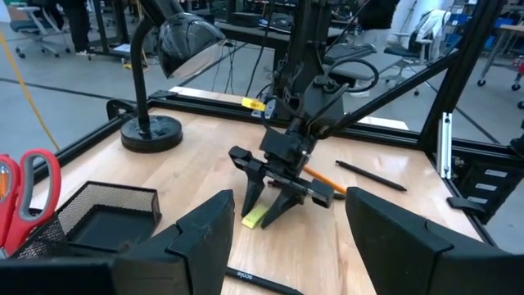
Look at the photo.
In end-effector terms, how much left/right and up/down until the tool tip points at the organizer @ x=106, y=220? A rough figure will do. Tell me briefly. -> 238 millimeters left and 170 millimeters down.
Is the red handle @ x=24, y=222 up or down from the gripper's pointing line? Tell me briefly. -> You'd move down.
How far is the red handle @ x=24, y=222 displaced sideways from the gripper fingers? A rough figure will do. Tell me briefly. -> For the red handle @ x=24, y=222: 238 millimeters left.
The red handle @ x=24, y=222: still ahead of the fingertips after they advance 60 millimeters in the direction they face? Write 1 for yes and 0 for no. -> 1
